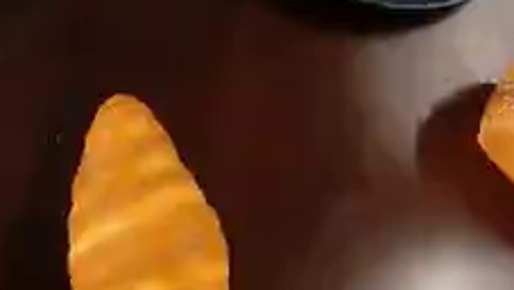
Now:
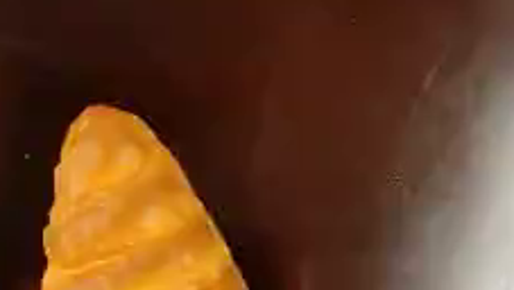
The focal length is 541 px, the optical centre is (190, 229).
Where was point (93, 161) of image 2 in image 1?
[117, 121]
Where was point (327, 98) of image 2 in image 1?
[260, 123]
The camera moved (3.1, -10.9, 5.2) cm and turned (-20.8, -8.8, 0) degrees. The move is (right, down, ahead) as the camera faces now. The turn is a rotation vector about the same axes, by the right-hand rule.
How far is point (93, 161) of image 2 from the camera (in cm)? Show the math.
In image 1: (117, 121)
Lens distortion: small
Without the rotation = (117, 121) rotated by (20.8, 8.8, 0) degrees = (197, -108)
Parallax in y = -108 - 161 = -269 px
Pixels from centre = -108 - 229 = -337 px
Depth = (focal length * move down - pixels from centre * move ahead) / parallax = (541 * (-10.9) - (-337) * 5.2) / (-269) = (-5896.9 - (-1752.4)) / (-269) = -4144.5 / (-269) = 15.4 cm
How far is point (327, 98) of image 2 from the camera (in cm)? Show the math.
In image 1: (260, 123)
Lens distortion: small
Without the rotation = (260, 123) rotated by (20.8, 8.8, 0) degrees = (366, -117)
Parallax in y = -117 - 98 = -215 px
Pixels from centre = -117 - 229 = -346 px
Depth = (focal length * move down - pixels from centre * move ahead) / parallax = (541 * (-10.9) - (-346) * 5.2) / (-215) = (-5896.9 - (-1799.2)) / (-215) = -4097.7 / (-215) = 19.1 cm
